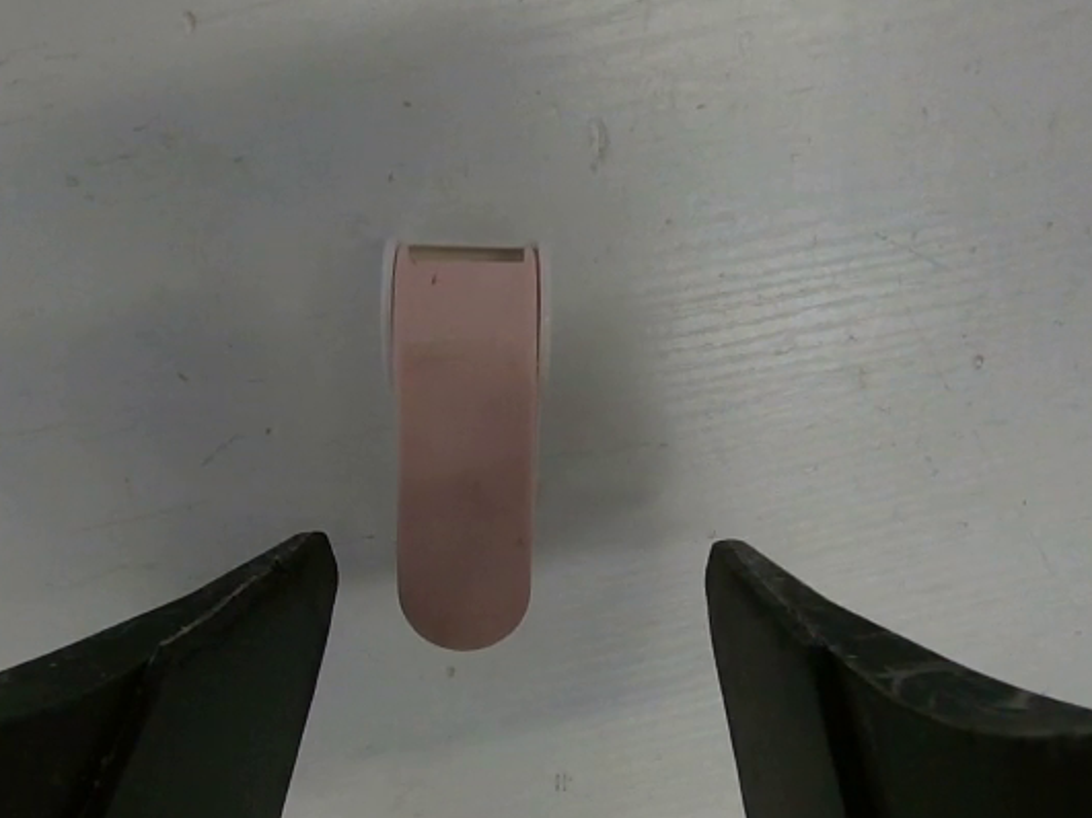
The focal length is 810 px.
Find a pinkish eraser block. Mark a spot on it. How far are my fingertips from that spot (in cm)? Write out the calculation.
Where the fingertips would meet: at (516, 555), depth ~ 14.9 cm
Pinkish eraser block: at (463, 457), depth ~ 12.6 cm
Ahead = object depth - fingertip depth = 12.6 - 14.9 = -2.3 cm
Right of the fingertips ~ -0.7 cm
Down from the fingertips ~ -1.8 cm
Total distance = sqrt(ahead**2 + right**2 + down**2) = sqrt((-2.3)**2 + (-0.7)**2 + (-1.8)**2) = 3.0 cm
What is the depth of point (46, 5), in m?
0.13
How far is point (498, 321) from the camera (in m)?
0.12
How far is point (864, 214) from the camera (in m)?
0.15
